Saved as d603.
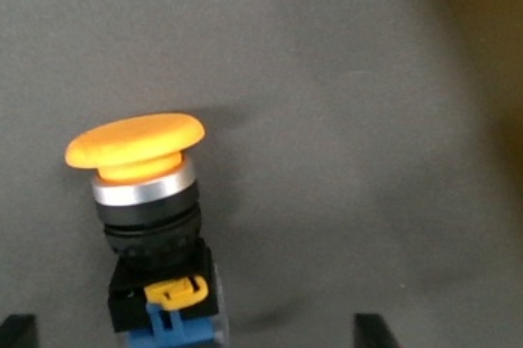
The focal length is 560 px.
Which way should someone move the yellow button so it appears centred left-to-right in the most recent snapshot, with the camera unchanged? right
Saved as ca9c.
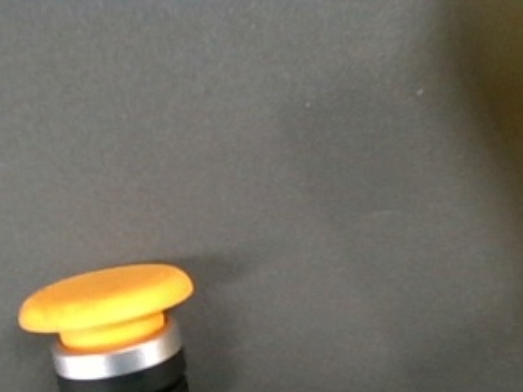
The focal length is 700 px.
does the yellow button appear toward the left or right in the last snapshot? left
